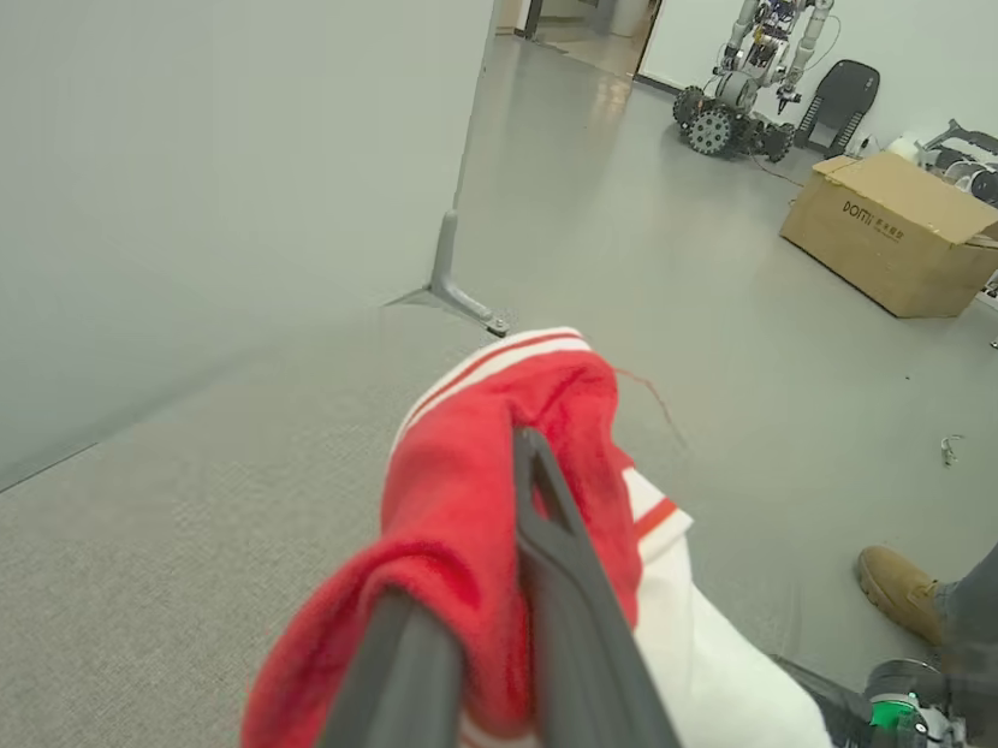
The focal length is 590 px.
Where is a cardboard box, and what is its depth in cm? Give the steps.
Position in the image: (895, 229)
Opposite edges: (805, 182), (985, 286)
Size in pixels = √((985 - 805)² + (286 - 182)²) = 208 px
Actual size ≈ 68.7 cm
Distance = focal length × actual size / size in pixels = 590 × 68.7 / 208 = 194.9 cm
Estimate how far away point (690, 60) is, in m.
3.552
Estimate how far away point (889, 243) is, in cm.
189.2
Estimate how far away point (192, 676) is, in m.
0.316
